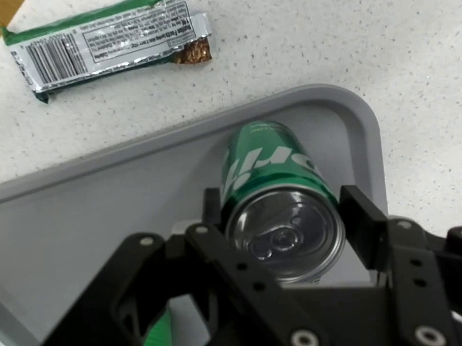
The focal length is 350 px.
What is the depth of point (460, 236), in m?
0.116
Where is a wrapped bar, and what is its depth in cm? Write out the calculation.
Position in the image: (112, 45)
Endpoints: (19, 66), (208, 24)
Apparent span = √((208 − 19)² + (66 − 24)²) = 194 px
Real span ≈ 12.6 cm
Depth = focal length × real span / apparent span = 350 × 12.6 / 194 = 22.7 cm
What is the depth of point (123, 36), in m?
0.221
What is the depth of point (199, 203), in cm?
31.5
